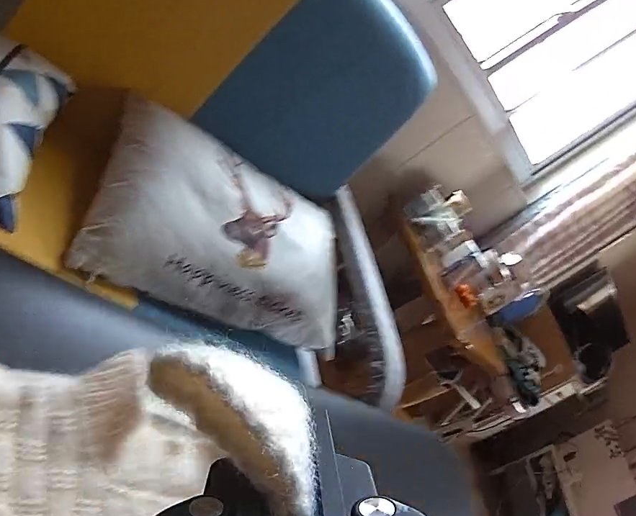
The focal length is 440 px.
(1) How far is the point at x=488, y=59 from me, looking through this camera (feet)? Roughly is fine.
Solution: Approx. 4 feet.
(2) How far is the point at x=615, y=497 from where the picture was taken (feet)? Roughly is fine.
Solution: Approx. 6 feet.
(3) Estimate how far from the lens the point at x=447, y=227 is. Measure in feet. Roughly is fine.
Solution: Approx. 4 feet.
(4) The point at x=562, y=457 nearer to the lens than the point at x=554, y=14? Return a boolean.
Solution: False
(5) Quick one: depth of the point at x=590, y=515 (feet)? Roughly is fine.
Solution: Approx. 7 feet.
